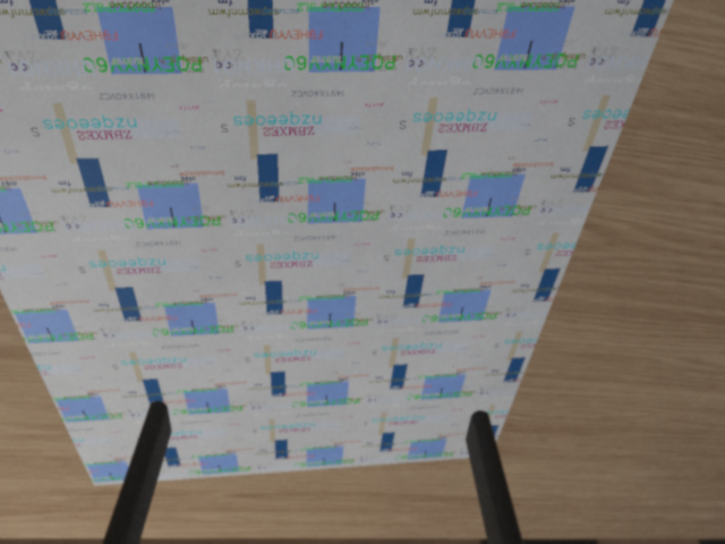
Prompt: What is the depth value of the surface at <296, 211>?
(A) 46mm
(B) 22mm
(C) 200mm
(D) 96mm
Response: (C)

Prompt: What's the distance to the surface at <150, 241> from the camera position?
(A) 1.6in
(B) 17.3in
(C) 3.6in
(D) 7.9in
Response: (D)

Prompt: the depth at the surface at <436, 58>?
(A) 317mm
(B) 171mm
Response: (B)

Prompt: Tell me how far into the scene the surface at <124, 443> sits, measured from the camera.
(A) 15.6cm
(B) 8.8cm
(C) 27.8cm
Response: (C)

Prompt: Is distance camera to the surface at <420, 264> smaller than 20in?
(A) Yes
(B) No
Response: (A)

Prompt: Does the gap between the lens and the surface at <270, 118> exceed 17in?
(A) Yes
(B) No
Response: (B)

